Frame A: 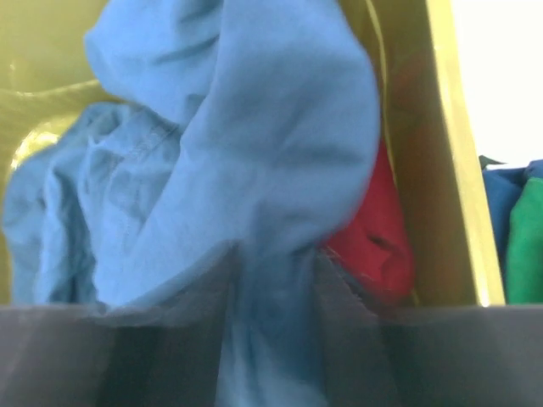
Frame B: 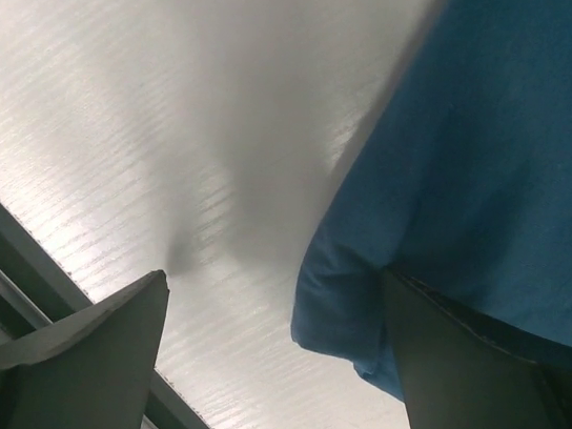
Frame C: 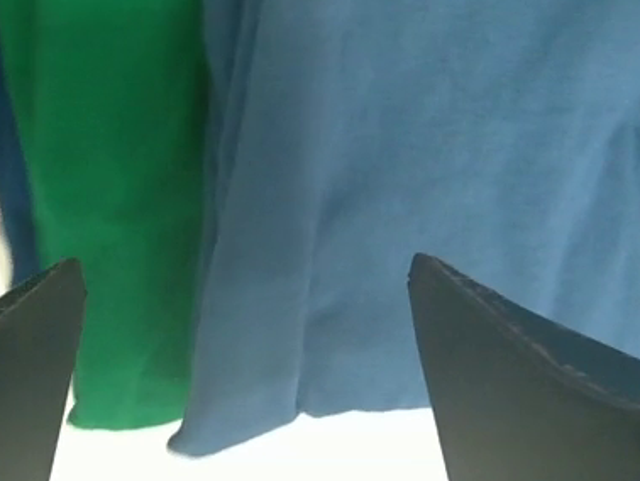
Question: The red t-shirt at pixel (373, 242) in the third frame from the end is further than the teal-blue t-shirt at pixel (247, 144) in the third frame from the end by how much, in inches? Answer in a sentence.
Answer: Relative to the camera, the red t-shirt at pixel (373, 242) in the third frame from the end is deeper than the teal-blue t-shirt at pixel (247, 144) in the third frame from the end by 1.6 inches.

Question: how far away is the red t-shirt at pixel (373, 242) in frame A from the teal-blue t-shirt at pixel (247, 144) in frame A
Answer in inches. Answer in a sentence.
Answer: A string stretched from the teal-blue t-shirt at pixel (247, 144) in frame A to the red t-shirt at pixel (373, 242) in frame A would measure 3.4 inches.

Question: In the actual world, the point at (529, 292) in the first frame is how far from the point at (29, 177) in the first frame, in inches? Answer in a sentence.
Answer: As the crow flies, the point at (529, 292) in the first frame to the point at (29, 177) in the first frame is 15.2 inches.

